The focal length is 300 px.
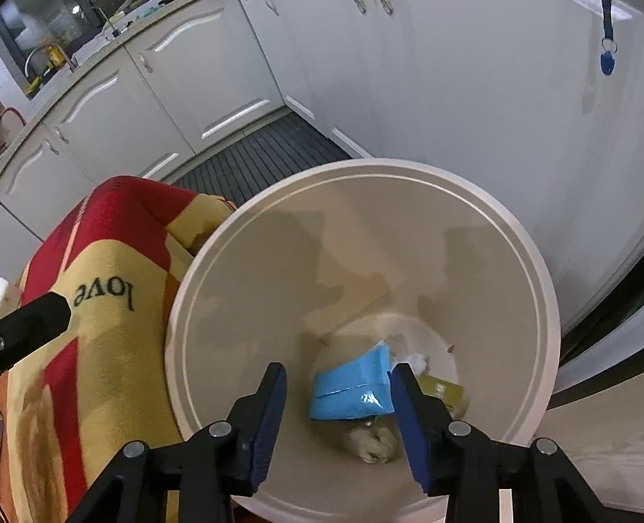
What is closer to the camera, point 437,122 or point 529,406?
point 529,406

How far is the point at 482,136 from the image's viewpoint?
325 millimetres

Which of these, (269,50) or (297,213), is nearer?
(297,213)

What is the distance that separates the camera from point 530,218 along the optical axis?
1.039ft

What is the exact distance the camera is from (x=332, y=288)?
349mm

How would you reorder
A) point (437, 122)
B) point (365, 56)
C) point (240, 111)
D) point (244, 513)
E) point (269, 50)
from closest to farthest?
point (244, 513) < point (437, 122) < point (365, 56) < point (269, 50) < point (240, 111)

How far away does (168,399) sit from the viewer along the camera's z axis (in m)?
0.166

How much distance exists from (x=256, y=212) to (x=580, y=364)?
363 millimetres

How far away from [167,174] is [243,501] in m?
1.434

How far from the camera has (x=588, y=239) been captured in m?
0.230

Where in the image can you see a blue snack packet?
(353, 387)

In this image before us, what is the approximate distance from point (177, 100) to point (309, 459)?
1.330m

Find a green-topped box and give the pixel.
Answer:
(445, 392)

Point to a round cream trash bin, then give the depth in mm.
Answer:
[543,292], 138 mm

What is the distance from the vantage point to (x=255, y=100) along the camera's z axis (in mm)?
1201

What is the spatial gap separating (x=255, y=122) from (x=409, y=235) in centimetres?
125.4

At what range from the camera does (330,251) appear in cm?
30.9

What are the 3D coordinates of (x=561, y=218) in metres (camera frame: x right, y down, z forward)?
(0.272, -0.058, 0.261)

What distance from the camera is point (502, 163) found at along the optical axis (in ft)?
1.043

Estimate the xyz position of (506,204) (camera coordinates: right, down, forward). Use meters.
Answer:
(0.252, -0.086, 0.353)
